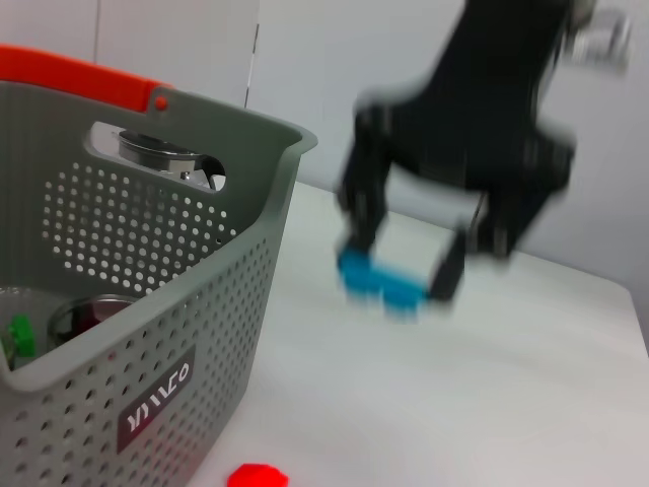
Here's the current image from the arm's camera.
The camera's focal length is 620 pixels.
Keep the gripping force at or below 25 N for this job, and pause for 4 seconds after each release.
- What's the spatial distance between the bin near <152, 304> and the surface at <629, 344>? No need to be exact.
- 594 mm
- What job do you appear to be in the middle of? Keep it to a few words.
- Moving small objects with a basket
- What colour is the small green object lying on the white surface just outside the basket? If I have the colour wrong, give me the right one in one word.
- Red
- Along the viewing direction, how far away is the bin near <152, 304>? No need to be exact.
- 230 mm
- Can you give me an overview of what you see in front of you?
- A grey plastic basket full of small holes stands on a white surface, with a few items inside it. To its right, a blurry black gripper has a blue object at its fingertips. A small red object lies on the surface near the basket.
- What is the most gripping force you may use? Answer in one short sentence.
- I may use at most 25 N of gripping force.
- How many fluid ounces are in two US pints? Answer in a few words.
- 32 US fluid ounces
